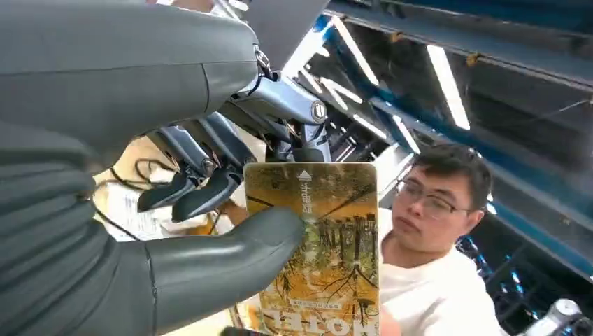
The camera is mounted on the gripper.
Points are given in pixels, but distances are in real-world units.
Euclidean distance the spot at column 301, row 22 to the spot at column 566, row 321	1.960 m
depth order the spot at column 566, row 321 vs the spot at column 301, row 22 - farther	the spot at column 566, row 321
